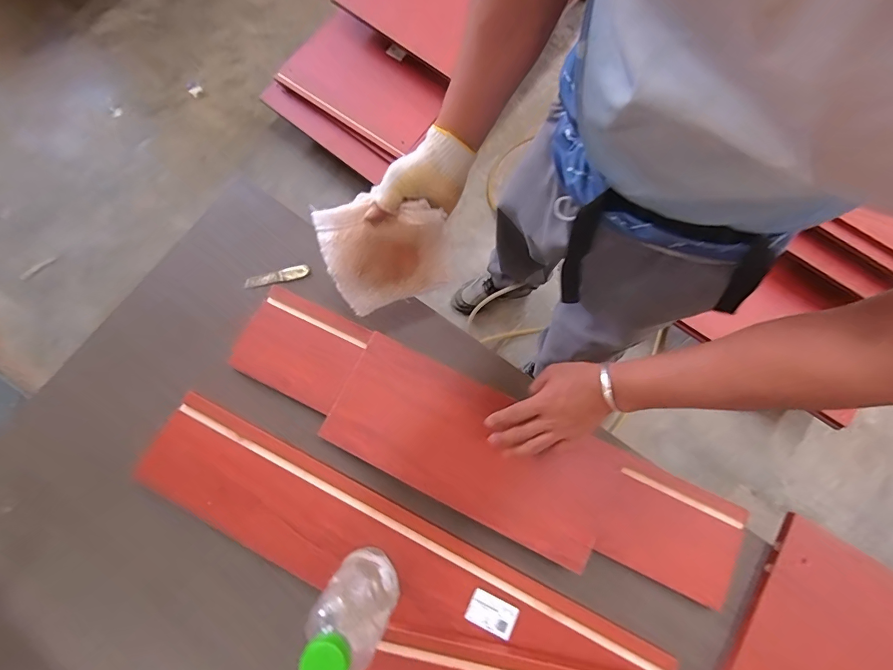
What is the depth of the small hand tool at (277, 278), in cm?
66.0
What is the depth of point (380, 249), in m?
0.51
